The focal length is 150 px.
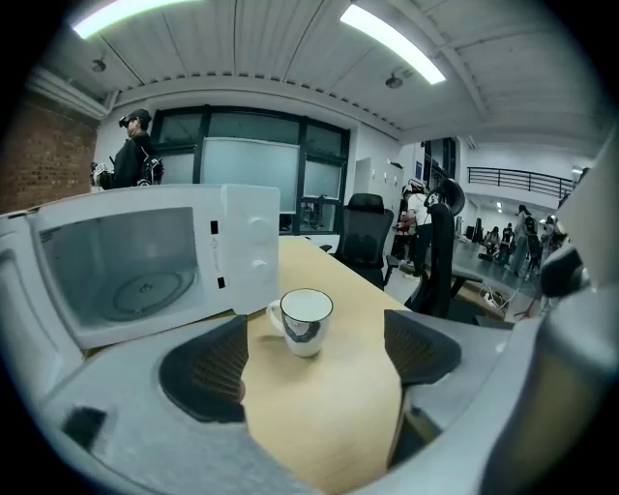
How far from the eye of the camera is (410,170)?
2.856 m

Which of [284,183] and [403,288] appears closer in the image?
[403,288]

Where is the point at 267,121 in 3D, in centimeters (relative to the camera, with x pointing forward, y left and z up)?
(190.7, 72.6, 207.2)

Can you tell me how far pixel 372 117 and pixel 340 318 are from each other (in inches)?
130.09

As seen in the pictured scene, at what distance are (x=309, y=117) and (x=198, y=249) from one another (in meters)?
2.952

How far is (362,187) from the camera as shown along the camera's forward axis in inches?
90.55

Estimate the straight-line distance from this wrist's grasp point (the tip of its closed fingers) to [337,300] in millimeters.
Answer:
262

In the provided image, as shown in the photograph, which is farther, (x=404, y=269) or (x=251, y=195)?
(x=404, y=269)

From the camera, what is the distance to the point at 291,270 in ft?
1.635

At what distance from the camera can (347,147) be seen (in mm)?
2461

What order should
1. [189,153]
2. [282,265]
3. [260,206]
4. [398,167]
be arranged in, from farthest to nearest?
[398,167] > [189,153] > [282,265] > [260,206]

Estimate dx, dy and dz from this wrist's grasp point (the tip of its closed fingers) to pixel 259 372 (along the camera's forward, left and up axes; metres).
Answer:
(0.056, 0.083, -0.129)

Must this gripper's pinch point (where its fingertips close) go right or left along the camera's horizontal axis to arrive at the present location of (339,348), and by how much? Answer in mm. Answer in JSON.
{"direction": "right", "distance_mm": 41}

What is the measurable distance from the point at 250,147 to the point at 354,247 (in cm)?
215.7

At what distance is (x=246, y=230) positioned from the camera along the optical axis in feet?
0.729

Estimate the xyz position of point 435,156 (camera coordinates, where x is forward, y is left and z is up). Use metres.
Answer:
(2.853, -3.364, 2.469)

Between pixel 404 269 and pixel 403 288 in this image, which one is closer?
pixel 403 288

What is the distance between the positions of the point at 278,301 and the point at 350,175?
2816 mm

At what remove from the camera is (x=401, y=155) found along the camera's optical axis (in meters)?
2.642

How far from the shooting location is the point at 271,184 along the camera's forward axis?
2.230m

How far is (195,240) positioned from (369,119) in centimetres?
324.0

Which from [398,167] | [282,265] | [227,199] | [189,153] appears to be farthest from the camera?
[398,167]

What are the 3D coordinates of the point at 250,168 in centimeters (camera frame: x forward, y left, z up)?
(202.8, 96.4, 122.9)

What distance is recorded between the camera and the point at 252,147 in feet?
6.371

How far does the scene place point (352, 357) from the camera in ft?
0.662

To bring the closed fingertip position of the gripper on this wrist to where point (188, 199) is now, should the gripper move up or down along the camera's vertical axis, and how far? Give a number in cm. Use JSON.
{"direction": "up", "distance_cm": 12.4}

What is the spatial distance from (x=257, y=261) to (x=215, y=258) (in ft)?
0.243
